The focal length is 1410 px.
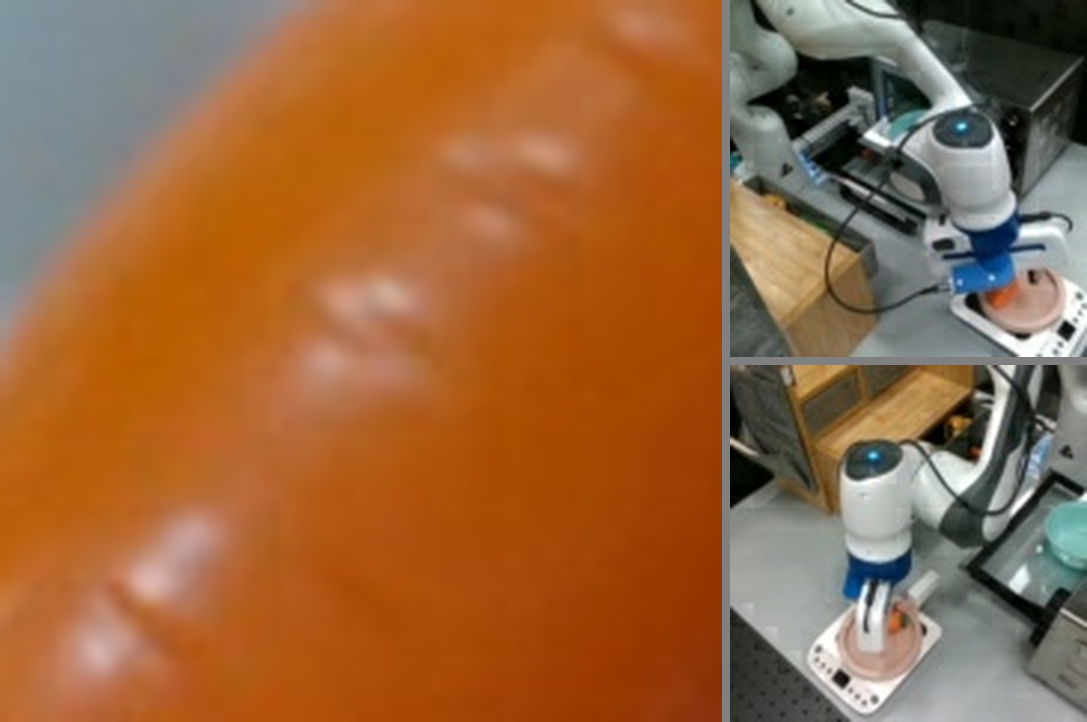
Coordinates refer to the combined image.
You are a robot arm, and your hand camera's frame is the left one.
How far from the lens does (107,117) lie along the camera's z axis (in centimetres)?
7.3

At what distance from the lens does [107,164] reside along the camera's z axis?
74 mm

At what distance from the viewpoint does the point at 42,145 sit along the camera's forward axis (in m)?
0.07

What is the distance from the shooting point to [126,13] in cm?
7.2

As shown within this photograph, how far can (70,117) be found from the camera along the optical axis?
74mm

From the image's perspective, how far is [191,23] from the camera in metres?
0.07

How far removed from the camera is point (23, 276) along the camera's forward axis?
0.08m

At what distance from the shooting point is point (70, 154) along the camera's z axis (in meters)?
0.07

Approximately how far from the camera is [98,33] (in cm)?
7.2
